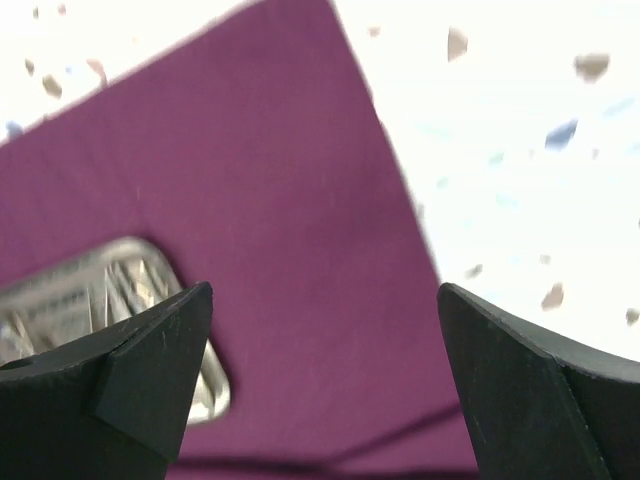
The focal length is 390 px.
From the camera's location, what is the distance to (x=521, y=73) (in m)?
0.224

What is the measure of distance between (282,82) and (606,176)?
0.204 meters

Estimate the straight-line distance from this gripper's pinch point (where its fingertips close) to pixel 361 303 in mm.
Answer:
132

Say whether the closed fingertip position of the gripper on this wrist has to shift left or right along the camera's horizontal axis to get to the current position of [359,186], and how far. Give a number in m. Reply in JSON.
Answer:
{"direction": "right", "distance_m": 0.022}

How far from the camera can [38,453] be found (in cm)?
6.3

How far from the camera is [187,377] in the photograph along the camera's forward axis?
12.3 centimetres

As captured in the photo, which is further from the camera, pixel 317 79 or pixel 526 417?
pixel 317 79

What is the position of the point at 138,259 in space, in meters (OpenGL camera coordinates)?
(-0.144, -0.010, -0.297)

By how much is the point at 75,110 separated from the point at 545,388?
326mm

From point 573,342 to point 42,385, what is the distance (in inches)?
4.14

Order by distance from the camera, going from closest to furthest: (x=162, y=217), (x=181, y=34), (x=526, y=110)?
(x=526, y=110), (x=181, y=34), (x=162, y=217)

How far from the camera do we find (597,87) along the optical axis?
219 mm

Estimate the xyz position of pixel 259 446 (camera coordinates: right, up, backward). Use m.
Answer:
(-0.058, -0.169, -0.330)

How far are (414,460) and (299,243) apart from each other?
194mm

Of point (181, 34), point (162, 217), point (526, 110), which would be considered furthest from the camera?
point (162, 217)

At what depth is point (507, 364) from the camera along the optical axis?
93 mm

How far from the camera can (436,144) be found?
0.243m

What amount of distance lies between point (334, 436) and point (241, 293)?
138 mm

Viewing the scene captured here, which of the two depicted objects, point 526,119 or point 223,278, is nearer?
point 526,119

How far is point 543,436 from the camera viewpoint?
7.7 centimetres

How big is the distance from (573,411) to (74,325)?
367mm

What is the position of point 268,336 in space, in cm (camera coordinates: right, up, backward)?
(-4.5, -6.8, -29.8)

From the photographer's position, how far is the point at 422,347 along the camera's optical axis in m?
0.278

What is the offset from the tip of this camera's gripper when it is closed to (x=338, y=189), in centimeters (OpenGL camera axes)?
(0.8, 5.5, -11.0)

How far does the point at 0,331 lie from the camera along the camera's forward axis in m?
0.343

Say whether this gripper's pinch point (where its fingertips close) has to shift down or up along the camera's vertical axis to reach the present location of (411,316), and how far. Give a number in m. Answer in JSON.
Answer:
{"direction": "down", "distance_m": 0.031}
